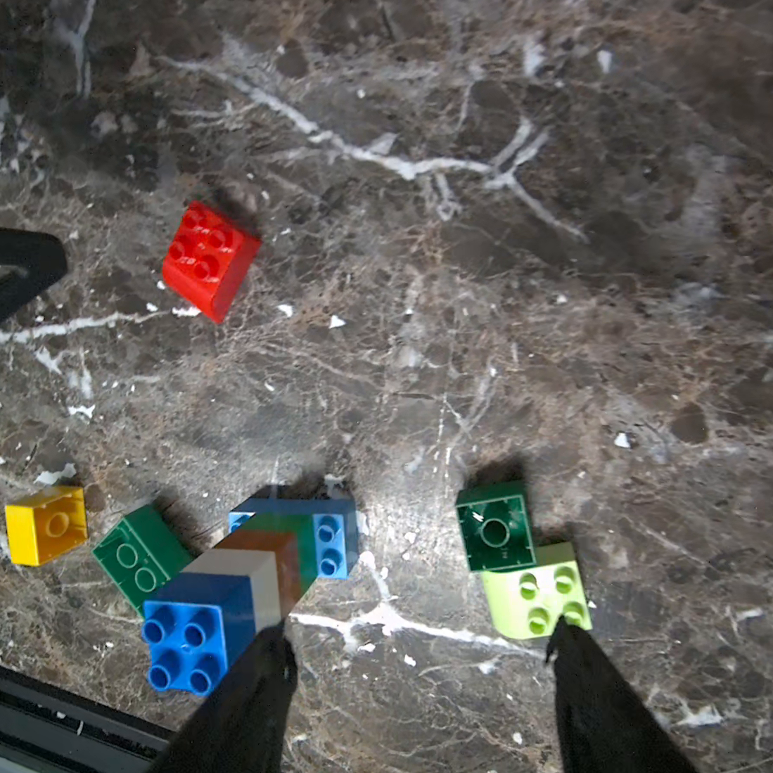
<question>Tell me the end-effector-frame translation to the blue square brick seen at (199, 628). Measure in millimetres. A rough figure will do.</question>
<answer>Left 75 mm; down 57 mm; forward 46 mm.</answer>
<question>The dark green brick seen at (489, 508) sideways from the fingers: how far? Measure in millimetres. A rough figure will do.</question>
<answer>Right 33 mm.</answer>
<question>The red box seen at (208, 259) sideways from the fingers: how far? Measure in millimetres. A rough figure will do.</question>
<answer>Left 103 mm.</answer>
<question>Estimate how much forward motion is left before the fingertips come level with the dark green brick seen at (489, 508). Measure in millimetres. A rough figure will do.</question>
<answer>110 mm.</answer>
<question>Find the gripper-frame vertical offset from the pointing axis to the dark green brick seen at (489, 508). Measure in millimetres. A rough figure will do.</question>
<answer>Down 63 mm.</answer>
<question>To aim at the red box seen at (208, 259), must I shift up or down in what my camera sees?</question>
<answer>Up.</answer>
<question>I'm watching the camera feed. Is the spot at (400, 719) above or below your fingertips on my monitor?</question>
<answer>Below.</answer>
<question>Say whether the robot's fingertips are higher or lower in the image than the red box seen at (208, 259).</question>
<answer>Lower.</answer>
